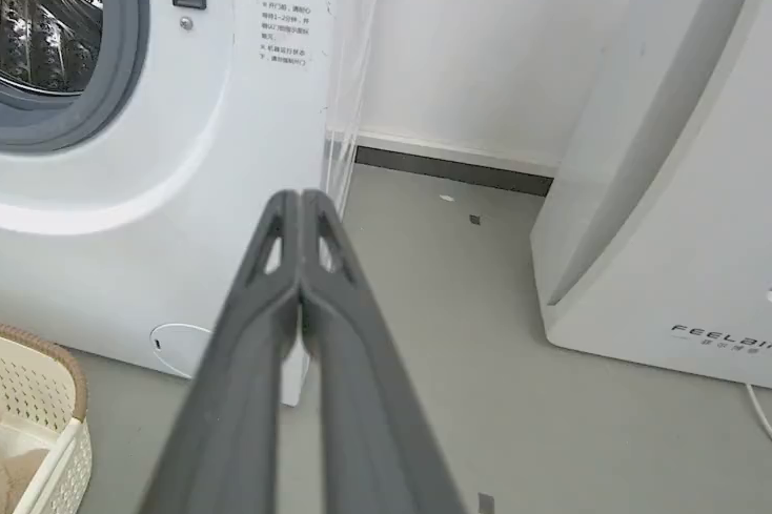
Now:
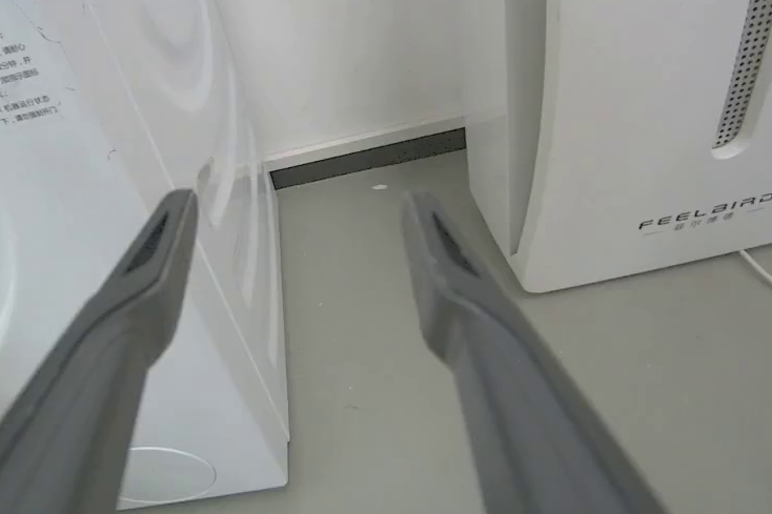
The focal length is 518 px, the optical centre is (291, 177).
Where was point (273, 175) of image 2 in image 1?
[359, 149]
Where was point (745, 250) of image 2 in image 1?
[751, 385]
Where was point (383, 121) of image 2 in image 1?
[477, 142]
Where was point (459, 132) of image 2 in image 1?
[541, 180]
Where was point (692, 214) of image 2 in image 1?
[722, 337]
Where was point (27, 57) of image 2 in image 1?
[307, 19]
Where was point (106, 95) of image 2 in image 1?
[336, 62]
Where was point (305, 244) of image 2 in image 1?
[365, 220]
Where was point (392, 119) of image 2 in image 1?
[486, 143]
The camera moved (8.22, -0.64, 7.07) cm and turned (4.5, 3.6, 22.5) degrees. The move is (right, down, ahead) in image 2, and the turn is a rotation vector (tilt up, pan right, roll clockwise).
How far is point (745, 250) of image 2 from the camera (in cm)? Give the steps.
In image 1: (751, 385)
Lens distortion: too large to triangulate
Depth by eye ≈ 59.3 cm
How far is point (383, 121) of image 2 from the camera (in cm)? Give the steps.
In image 1: (477, 142)
Lens distortion: small
Corrected for the turn = (477, 142) rotated by (-4.5, -3.6, -22.5) degrees = (422, 122)
Parallax in x = 422 - 383 = 39 px
Pixels from centre = 422 - 291 = 131 px
Depth = (focal length · move right - pixels from centre · move ahead) / parallax = (518 · 8.22 - 131 · 7.07) / 39 = (4257.96 - 926.17) / 39 = 3331.79 / 39 = 85.4 cm
